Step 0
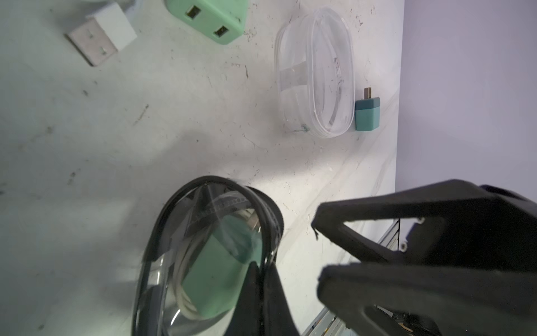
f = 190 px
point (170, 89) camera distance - 4.3 inches
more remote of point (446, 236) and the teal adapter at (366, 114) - the teal adapter at (366, 114)
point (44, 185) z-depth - 3.1 inches
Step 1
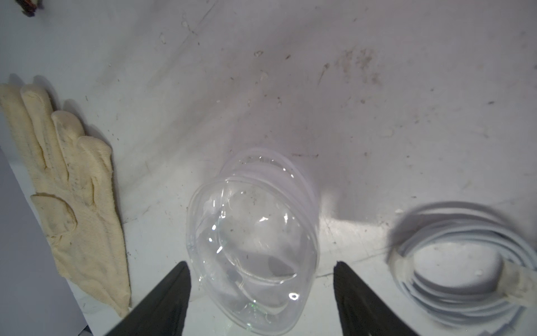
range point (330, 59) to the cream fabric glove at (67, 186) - 10.5 inches
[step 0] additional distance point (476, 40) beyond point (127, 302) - 14.0 inches
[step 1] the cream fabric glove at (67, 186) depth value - 7.7 inches
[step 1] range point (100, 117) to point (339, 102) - 7.4 inches
